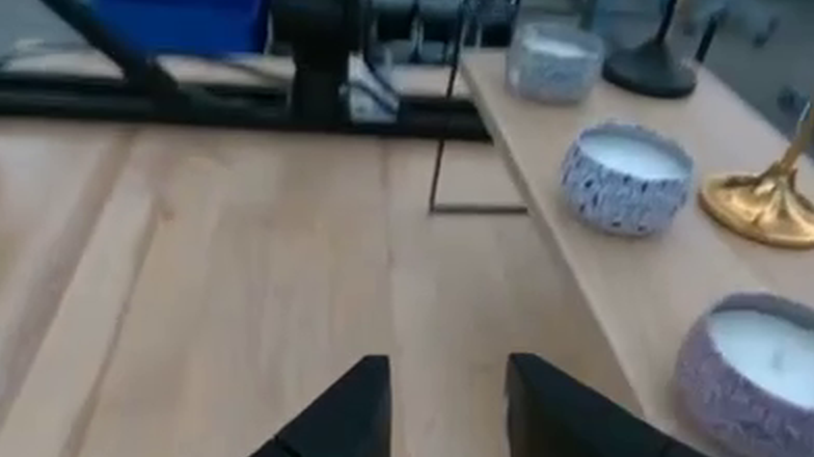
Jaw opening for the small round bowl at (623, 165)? I'd estimate 5.7 centimeters.
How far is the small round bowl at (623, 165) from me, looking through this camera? 32.2 centimeters or so.
